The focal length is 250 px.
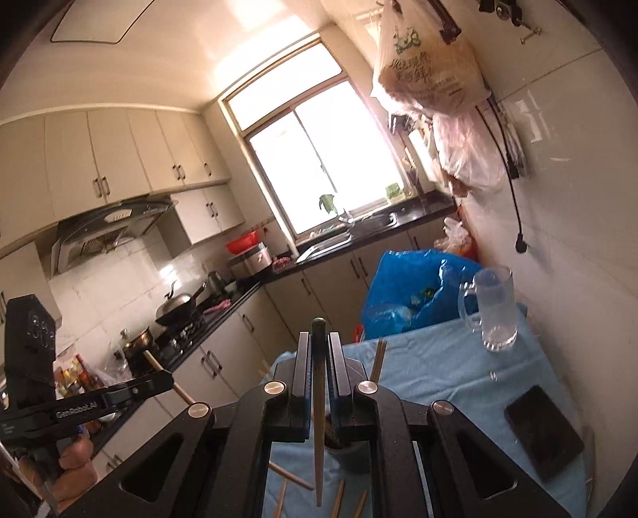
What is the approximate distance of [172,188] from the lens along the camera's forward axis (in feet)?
4.79

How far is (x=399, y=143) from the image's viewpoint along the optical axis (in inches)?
62.47

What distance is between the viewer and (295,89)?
5.644 feet

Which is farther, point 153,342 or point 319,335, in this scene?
point 153,342

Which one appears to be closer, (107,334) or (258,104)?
(107,334)

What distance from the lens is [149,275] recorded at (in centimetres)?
150.9

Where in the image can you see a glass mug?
(495, 311)

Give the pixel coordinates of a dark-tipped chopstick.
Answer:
(319, 403)

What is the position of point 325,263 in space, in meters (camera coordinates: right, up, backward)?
(0.070, 0.081, -1.596)

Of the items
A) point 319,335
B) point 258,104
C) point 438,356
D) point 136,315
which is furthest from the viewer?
point 258,104

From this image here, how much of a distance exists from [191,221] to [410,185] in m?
1.71

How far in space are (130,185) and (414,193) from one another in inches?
79.61

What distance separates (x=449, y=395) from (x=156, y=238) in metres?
2.04

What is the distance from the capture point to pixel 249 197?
2154 millimetres

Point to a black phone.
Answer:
(546, 430)

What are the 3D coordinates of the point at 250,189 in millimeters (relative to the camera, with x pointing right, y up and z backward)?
(-595, 802, -2120)

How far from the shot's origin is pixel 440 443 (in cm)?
5.2

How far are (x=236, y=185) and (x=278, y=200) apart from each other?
432 millimetres

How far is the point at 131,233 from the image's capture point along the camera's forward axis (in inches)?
53.15

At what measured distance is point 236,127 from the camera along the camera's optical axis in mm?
1977

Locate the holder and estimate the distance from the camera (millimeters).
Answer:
(351, 454), 264 millimeters
